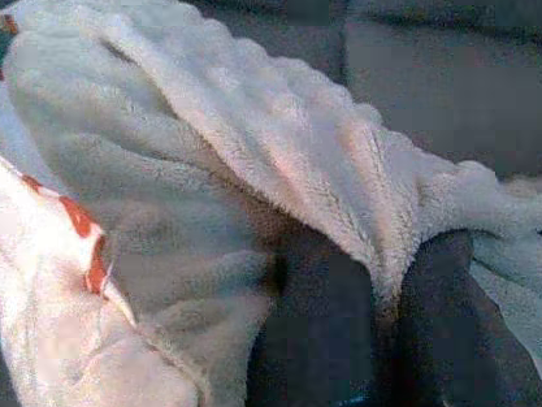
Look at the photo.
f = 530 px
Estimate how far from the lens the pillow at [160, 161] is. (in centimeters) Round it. 11cm
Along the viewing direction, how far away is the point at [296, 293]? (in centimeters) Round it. 7cm
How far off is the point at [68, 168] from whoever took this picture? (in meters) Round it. 0.10m
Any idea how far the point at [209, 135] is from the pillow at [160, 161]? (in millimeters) 11mm
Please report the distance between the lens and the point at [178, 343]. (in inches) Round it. 3in
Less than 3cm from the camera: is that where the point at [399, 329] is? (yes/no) no
